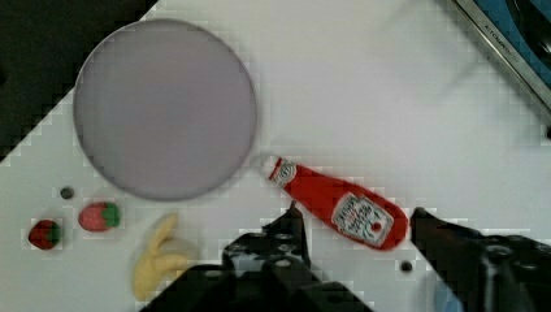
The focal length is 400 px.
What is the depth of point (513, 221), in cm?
55.4
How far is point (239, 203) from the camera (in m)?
0.558
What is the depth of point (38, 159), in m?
0.550
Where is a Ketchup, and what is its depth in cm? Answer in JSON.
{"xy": [359, 213], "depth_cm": 51.9}
